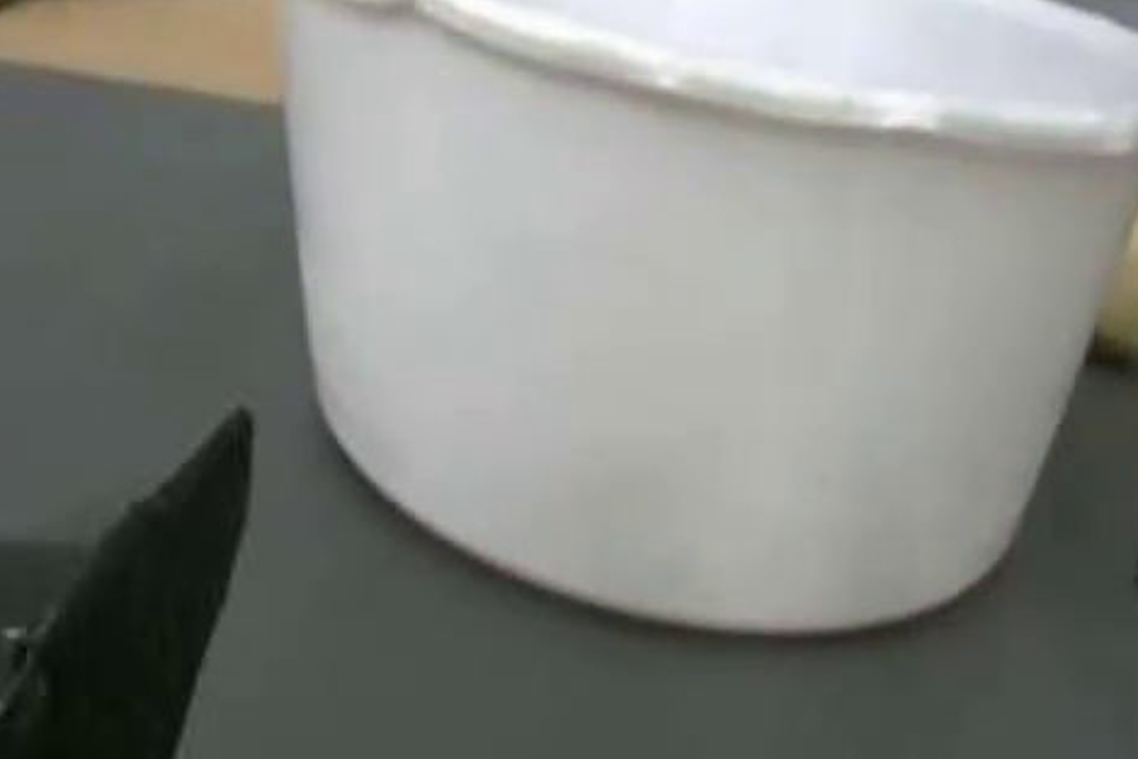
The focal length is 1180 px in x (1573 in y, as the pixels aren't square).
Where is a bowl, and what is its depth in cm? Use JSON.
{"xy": [707, 267], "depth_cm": 20.4}
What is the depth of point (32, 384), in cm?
28.1
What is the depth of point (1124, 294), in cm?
39.8
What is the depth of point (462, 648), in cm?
23.0
